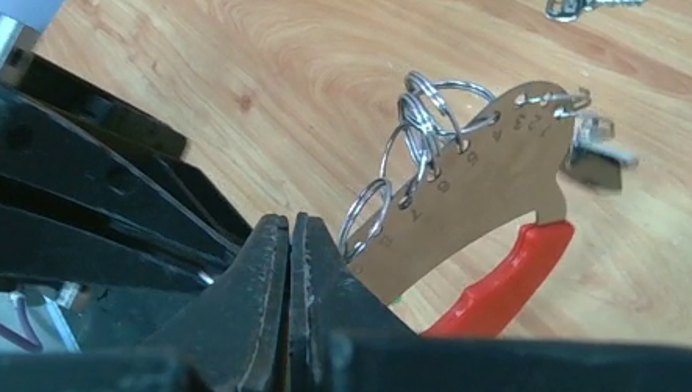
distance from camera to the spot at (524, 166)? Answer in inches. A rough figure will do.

8 inches

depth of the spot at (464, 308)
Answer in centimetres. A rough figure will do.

21 centimetres

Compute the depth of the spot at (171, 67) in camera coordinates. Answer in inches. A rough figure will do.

23 inches

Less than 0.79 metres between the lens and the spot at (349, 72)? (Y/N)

Y

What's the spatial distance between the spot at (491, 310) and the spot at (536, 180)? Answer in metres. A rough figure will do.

0.04 metres

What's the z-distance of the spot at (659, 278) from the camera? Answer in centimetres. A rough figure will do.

33 centimetres

